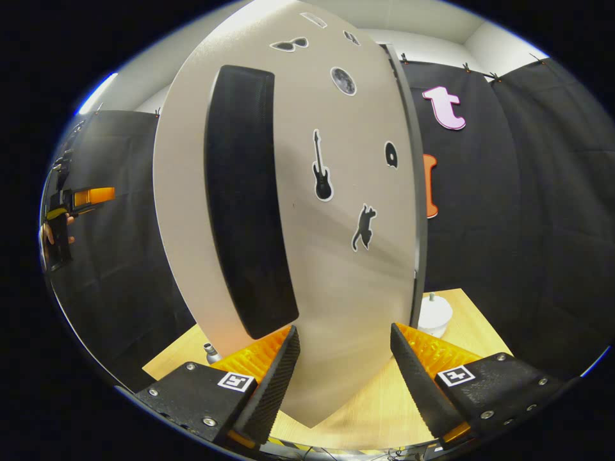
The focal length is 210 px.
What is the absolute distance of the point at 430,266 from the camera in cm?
26.2

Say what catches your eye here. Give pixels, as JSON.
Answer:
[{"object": "tabletop", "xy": [370, 403]}]

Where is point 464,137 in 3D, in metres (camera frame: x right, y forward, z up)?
(0.221, 0.203, 0.161)

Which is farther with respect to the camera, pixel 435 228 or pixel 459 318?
pixel 435 228

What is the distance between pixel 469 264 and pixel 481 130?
9.64 inches

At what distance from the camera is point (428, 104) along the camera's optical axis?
0.207 m

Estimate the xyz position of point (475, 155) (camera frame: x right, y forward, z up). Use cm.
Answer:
(23.8, 20.5, 12.9)

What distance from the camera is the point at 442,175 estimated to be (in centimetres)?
23.0

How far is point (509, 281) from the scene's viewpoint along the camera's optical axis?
8.43 inches

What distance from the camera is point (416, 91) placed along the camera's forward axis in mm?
206

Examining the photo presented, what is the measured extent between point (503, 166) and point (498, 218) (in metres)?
0.097

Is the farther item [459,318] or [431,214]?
[431,214]

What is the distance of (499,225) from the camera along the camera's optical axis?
0.211 m

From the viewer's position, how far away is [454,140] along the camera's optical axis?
8.30 inches

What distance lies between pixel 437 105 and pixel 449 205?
6.95 inches

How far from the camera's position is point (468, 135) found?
0.200m

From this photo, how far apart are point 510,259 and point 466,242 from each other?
4.25 inches

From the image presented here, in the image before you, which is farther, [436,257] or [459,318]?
[436,257]
